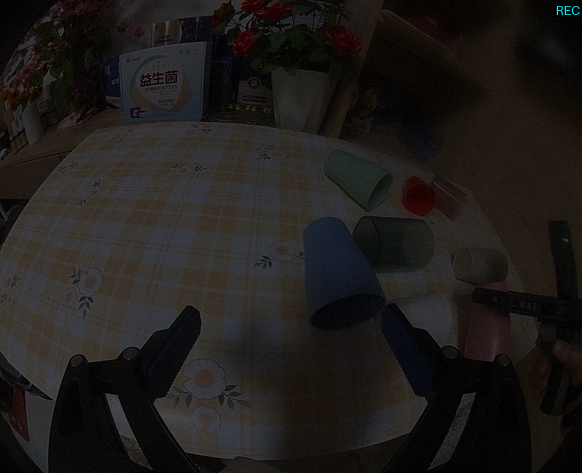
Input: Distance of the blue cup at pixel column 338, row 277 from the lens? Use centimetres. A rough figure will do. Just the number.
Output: 18
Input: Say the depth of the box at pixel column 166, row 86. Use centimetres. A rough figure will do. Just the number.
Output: 44
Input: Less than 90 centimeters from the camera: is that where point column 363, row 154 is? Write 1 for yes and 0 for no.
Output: 1
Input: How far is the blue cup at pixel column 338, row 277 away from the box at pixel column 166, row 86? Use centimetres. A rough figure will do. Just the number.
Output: 65
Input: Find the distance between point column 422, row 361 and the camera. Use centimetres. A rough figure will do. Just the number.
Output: 6
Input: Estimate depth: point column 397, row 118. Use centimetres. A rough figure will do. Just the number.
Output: 71
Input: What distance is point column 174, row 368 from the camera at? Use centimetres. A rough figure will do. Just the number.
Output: 7
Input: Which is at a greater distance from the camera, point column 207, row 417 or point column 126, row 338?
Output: point column 126, row 338
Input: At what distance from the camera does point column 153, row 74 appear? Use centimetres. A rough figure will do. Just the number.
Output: 40
